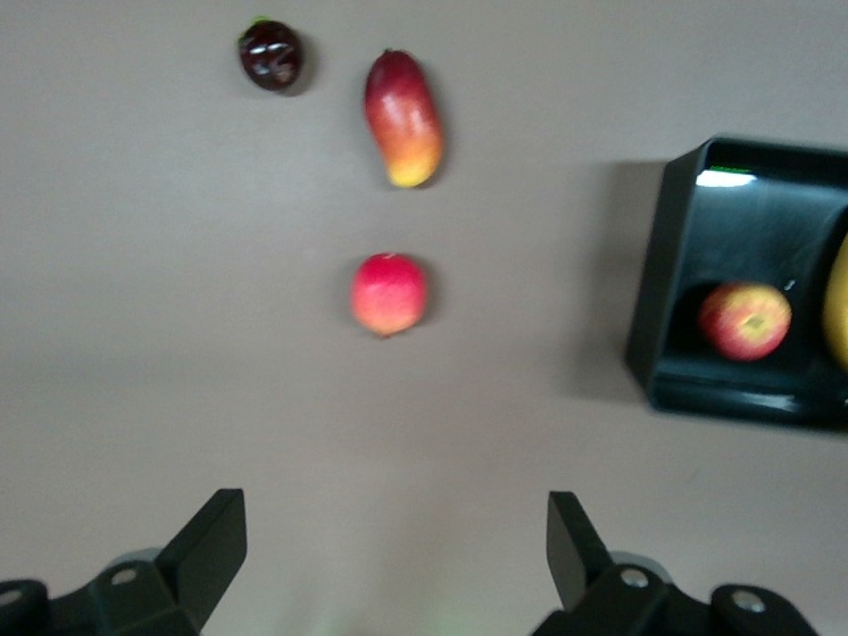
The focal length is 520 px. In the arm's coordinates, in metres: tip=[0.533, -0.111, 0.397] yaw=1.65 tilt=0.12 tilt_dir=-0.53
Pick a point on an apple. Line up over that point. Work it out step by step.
Apple: pixel (743, 317)
Where the gripper would land: (444, 311)
Gap right in the picture ≈ 0.282 m
Gap up in the picture ≈ 0.002 m
Picture right, in the arm's axes = (cos(yaw), sin(yaw)) = (cos(1.65), sin(1.65)) = (-0.079, 0.997)
Picture up, in the arm's axes = (-sin(yaw), cos(yaw)) = (-0.997, -0.079)
Move = gap right · picture right + gap up · picture up = 0.282 · (-0.079, 0.997) + 0.002 · (-0.997, -0.079) = (-0.024, 0.281) m
New position = tip + move = (0.533, -0.111) + (-0.024, 0.281) = (0.509, 0.170) m
Distance to move = √((-0.024)² + 0.281²) = 0.282 m
Lined up before the move (within 0.02 m)? 0.282 ≥ 0.02, so no
